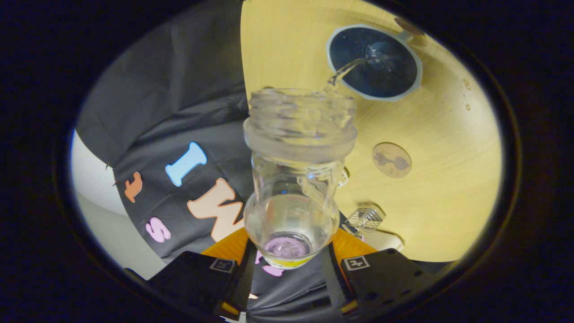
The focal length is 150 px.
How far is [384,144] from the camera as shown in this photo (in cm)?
22.6

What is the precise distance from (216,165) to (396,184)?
0.803 metres

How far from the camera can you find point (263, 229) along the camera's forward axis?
8.9 centimetres

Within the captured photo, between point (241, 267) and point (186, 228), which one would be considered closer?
point (241, 267)

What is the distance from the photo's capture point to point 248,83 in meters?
0.454

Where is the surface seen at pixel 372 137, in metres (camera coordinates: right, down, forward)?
(0.155, -0.064, 0.243)

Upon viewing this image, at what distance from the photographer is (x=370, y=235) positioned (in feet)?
1.413

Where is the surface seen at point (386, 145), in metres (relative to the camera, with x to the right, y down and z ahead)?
(0.175, -0.046, 0.224)

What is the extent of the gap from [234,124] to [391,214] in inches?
35.32

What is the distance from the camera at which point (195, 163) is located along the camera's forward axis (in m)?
0.734

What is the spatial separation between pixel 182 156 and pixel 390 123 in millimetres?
994

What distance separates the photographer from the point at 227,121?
791mm

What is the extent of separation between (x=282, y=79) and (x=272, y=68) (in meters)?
0.045

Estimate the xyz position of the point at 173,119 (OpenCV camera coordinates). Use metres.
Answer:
(-0.841, -0.394, 0.748)

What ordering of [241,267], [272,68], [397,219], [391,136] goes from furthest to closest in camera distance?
1. [397,219]
2. [272,68]
3. [391,136]
4. [241,267]

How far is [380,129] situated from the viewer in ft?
0.696

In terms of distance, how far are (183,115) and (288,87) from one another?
89.3cm

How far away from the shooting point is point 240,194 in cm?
72.1

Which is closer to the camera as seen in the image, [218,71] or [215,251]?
[215,251]

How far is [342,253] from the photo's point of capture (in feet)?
0.271

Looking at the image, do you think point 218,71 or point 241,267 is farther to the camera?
point 218,71

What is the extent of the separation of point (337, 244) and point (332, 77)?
0.875 ft

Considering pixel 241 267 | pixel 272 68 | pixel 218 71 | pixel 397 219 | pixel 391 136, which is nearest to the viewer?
pixel 241 267
